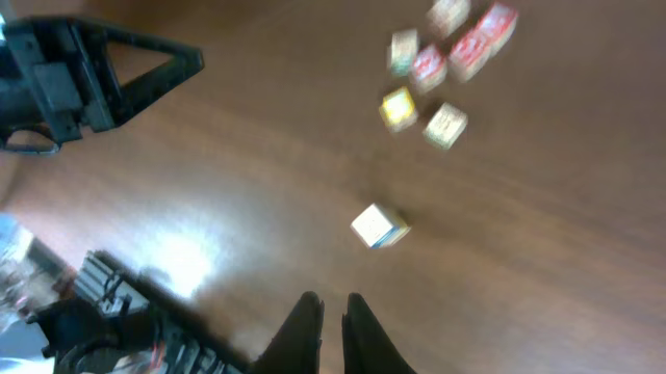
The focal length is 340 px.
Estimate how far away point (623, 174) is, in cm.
30.2
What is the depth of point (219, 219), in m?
0.501
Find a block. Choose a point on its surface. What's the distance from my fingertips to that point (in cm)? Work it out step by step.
Where the fingertips would meet: pixel (329, 309), depth ≈ 9.5 cm
Block: pixel (380, 228), depth ≈ 37.8 cm
Ahead = object depth - fingertip depth = 37.8 - 9.5 = 28.3 cm
Right of the fingertips ≈ 5.7 cm
Down from the fingertips ≈ 1.3 cm
Total distance = sqrt(ahead^2 + right^2 + down^2) = sqrt(28.3^2 + 5.7^2 + 1.3^2) = 28.9 cm
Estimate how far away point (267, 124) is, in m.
0.481
